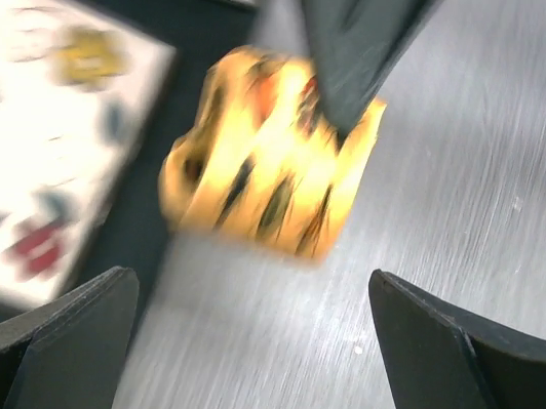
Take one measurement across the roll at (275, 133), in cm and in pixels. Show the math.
Real size: about 7.4 cm
Edge pixels: (237, 239), (303, 59)
Size in the image = sqrt((303 - 237)^2 + (239 - 59)^2) = 192 px
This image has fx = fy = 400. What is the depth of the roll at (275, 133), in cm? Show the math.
Distance from the camera = focal length * real size / size in the image = 400 * 7.4 / 192 = 15.4 cm
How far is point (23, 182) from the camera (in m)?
0.278
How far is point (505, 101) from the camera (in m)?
0.352
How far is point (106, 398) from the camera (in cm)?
11.9
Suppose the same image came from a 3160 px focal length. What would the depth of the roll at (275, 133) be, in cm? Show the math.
Distance from the camera = focal length * real size / size in the image = 3160 * 7.4 / 192 = 121.8 cm
